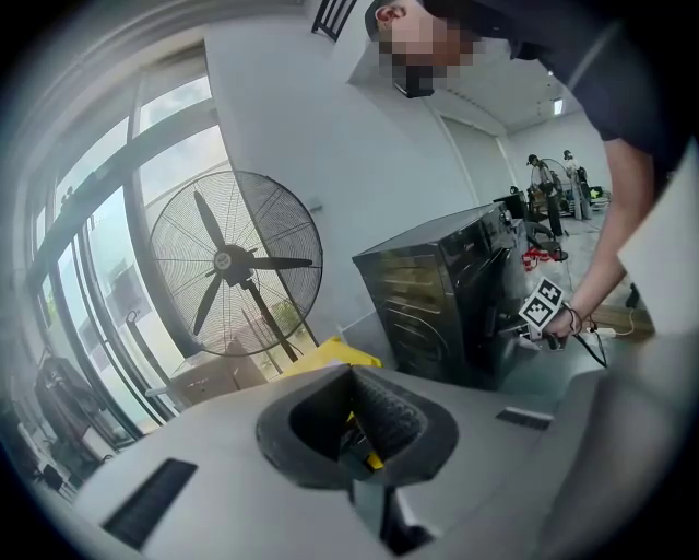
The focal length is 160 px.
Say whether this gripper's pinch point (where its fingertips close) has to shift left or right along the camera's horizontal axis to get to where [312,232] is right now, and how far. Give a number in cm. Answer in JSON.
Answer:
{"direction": "left", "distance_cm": 16.7}

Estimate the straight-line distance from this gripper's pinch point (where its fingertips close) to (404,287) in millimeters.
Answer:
468

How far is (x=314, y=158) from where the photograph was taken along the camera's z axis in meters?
1.01

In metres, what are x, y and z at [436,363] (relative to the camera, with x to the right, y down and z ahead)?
(0.336, 0.324, 0.550)

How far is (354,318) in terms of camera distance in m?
1.17

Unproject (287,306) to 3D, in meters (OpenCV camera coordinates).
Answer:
(-0.284, 0.128, 0.736)

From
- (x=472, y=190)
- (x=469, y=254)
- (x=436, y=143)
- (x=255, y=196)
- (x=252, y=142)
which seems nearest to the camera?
(x=469, y=254)

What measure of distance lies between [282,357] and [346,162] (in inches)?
60.33

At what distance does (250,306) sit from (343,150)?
1.26 meters

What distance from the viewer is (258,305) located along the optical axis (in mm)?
712

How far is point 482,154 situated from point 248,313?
414.0 cm

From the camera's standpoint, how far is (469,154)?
1917 millimetres

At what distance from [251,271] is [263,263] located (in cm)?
8.6

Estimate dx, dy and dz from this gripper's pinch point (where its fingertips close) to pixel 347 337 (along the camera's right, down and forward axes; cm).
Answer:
(-1.3, 28.1, 80.8)

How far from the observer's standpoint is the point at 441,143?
61.39 inches

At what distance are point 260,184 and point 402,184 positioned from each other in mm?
1174

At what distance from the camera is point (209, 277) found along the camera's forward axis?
1.891 ft

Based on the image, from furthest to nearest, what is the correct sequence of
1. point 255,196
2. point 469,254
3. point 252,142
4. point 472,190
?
point 472,190, point 252,142, point 255,196, point 469,254

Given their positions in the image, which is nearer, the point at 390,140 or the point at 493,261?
the point at 493,261

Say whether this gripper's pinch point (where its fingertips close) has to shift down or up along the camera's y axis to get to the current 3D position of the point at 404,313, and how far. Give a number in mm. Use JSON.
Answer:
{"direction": "down", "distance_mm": 79}

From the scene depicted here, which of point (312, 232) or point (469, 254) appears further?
point (312, 232)

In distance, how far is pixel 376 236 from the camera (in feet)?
3.98

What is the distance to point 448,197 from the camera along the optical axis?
155.2 centimetres

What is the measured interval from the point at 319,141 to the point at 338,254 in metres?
0.88

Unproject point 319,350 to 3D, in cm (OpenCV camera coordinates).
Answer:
(-13.3, 32.3, 70.8)

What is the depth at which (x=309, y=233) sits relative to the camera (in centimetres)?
70.6

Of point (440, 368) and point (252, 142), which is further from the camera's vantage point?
point (252, 142)
